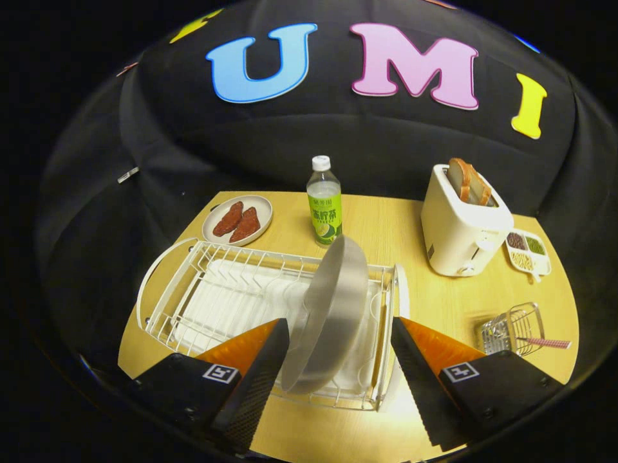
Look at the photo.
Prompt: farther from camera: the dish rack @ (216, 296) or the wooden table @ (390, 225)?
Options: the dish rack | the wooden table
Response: the wooden table

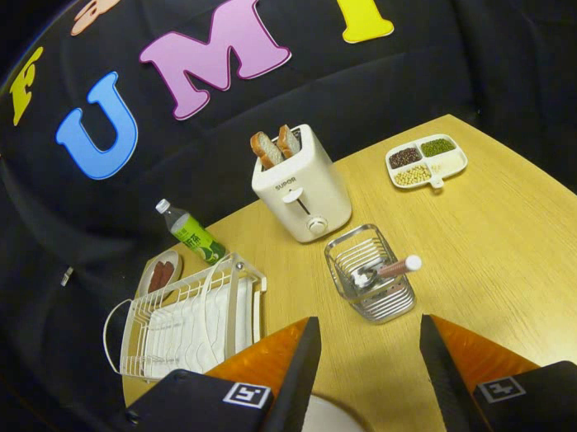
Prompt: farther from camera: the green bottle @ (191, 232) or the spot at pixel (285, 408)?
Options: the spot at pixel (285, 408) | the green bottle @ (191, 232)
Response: the green bottle @ (191, 232)

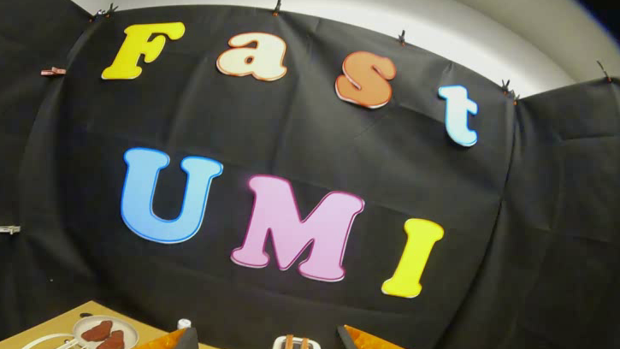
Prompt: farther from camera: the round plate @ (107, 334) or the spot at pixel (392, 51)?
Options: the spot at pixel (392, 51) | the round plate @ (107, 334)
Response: the spot at pixel (392, 51)

